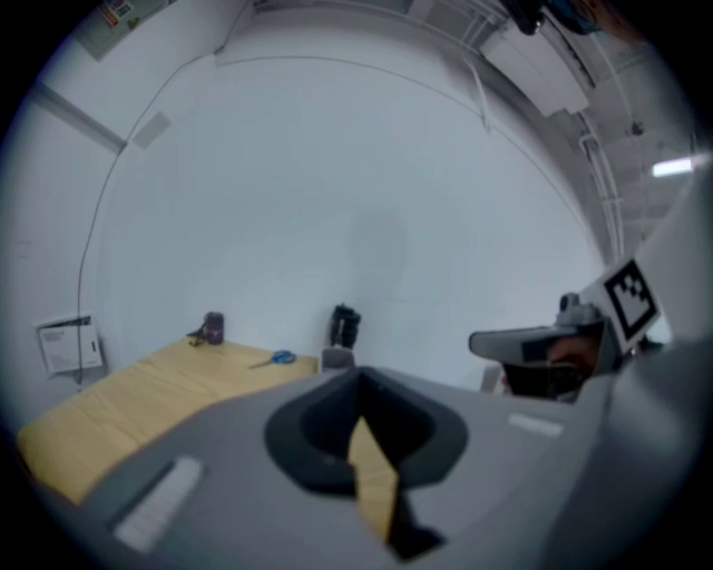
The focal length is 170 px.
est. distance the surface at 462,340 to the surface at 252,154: 110.2 cm
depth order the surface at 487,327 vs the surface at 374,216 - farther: the surface at 487,327
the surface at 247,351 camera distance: 45.8 cm
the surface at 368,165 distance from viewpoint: 52.4 cm
